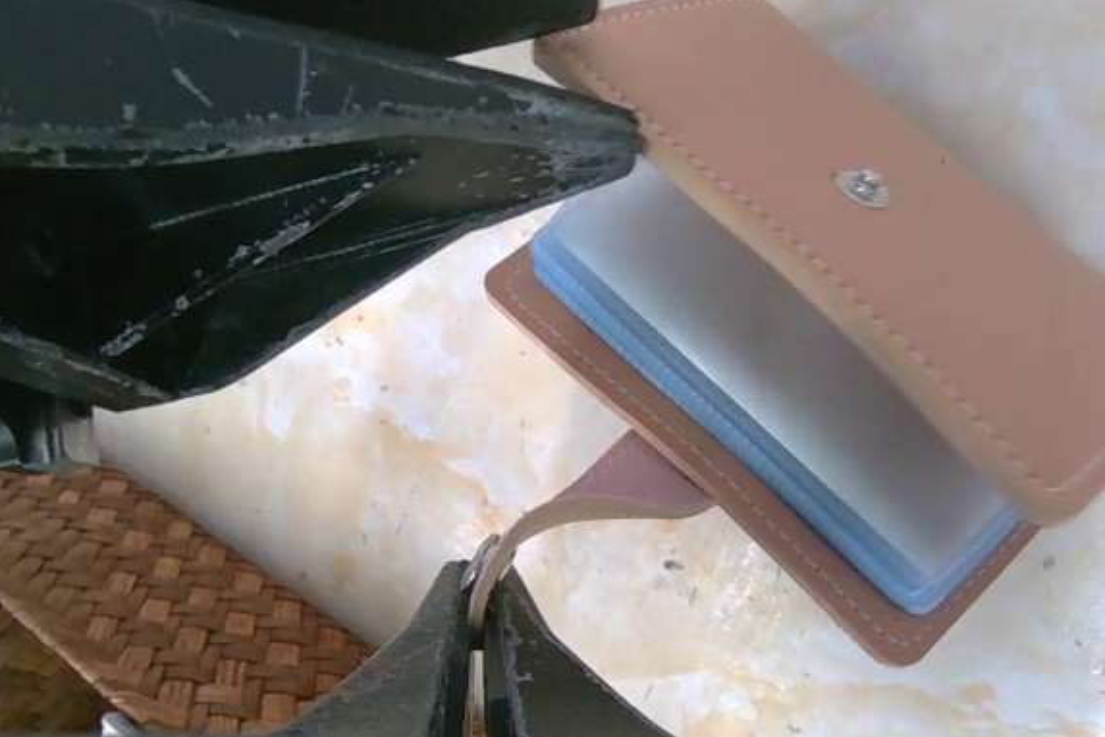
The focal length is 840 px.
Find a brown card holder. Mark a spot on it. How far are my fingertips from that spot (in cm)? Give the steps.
Where the fingertips would meet: at (481, 578), depth ~ 14.9 cm
Brown card holder: at (1034, 361), depth ~ 12.4 cm
Ahead = object depth - fingertip depth = 12.4 - 14.9 = -2.5 cm
Right of the fingertips ~ 8.4 cm
Down from the fingertips ~ -3.6 cm
Distance = sqrt(ahead**2 + right**2 + down**2) = sqrt((-2.5)**2 + 8.4**2 + (-3.6)**2) = 9.5 cm
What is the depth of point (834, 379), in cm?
14.6
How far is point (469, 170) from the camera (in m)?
0.114
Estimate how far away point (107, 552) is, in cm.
26.4
